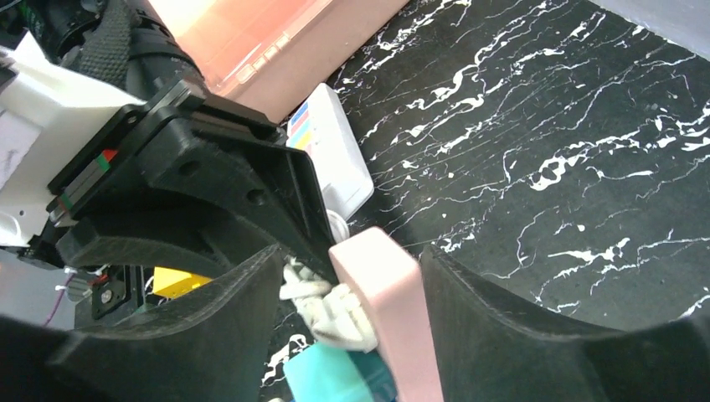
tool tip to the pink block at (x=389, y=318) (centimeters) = 3
